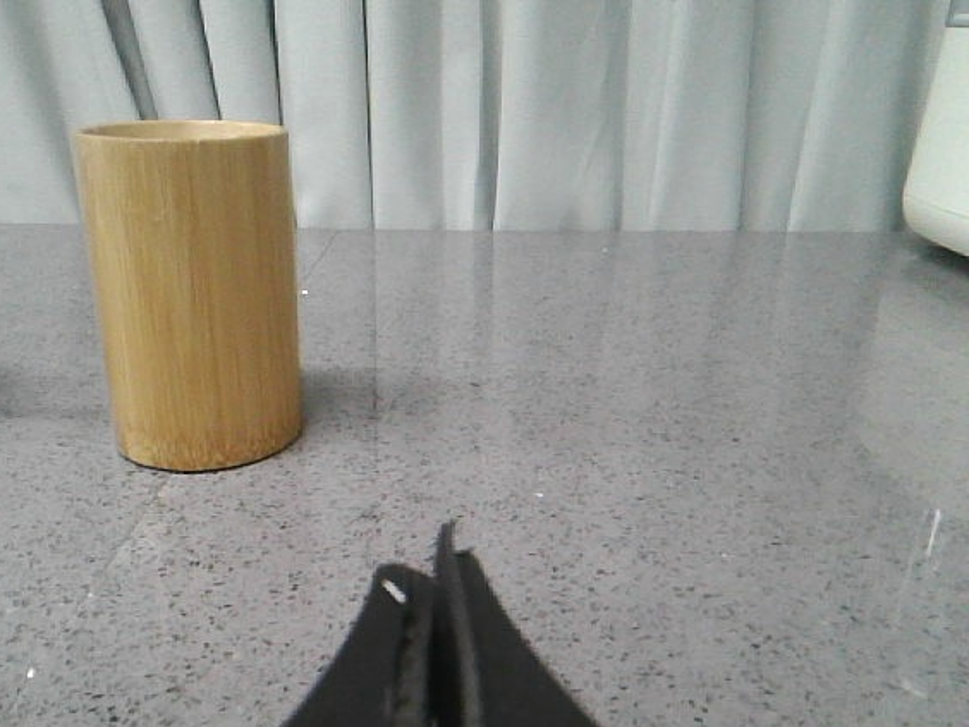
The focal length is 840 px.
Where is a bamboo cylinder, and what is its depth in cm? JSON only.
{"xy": [188, 201], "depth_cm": 30.4}
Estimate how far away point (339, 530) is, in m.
0.305
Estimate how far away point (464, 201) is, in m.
0.756
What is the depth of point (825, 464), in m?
0.349
